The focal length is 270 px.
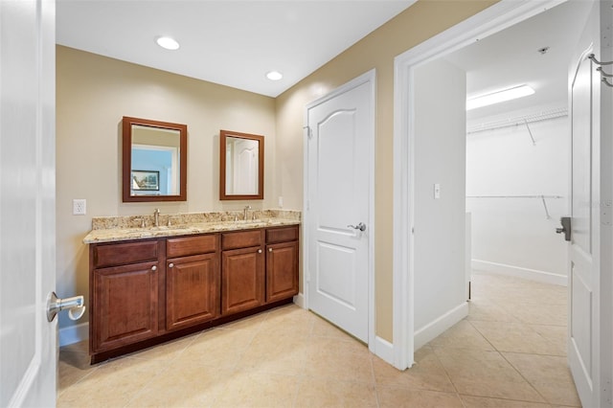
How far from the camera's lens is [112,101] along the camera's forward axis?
2.38 metres

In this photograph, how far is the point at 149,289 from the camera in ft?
6.72

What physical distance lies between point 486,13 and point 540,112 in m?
3.19

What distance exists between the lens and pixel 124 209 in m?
2.44

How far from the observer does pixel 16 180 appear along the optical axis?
408mm

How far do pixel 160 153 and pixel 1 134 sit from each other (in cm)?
248

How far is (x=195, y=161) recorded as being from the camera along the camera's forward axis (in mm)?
2791

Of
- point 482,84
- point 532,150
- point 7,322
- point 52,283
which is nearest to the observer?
point 7,322

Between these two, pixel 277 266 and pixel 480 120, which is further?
pixel 480 120

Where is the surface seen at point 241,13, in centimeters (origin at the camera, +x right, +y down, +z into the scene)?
(-45, -133, 187)

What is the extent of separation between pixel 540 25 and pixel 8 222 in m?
2.96

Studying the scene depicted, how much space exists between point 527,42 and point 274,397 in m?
3.21

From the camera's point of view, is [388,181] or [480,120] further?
[480,120]

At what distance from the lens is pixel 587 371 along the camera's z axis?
4.46ft

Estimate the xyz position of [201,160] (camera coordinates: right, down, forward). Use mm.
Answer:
(-1111, -461, 2828)

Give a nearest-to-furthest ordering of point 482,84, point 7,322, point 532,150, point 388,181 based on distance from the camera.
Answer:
point 7,322
point 388,181
point 482,84
point 532,150

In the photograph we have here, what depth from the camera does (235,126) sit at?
304cm

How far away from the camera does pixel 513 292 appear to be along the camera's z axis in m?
3.32

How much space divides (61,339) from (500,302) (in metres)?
4.26

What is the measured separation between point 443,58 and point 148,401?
3.33 meters

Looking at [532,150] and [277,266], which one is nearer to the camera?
[277,266]

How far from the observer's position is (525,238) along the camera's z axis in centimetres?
385

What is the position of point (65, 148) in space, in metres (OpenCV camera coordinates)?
(-1.98, -0.45, 2.19)
